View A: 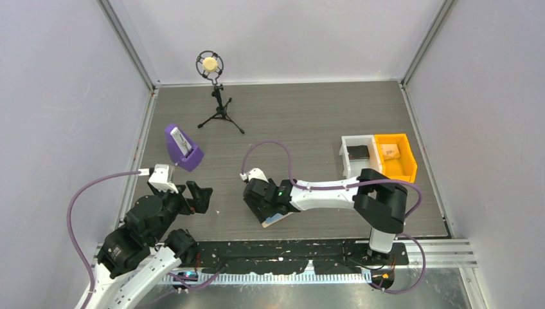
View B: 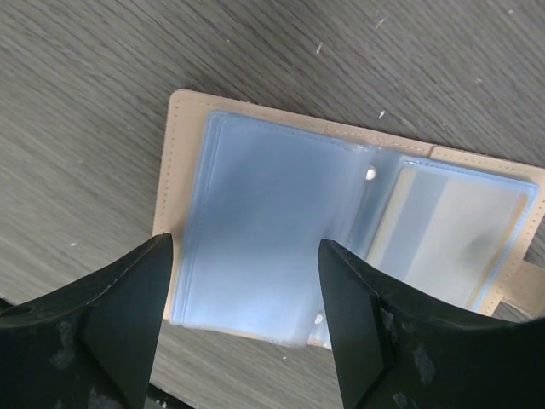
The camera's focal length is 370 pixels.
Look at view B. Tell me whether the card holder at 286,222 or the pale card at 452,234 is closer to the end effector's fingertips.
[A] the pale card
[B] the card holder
[B]
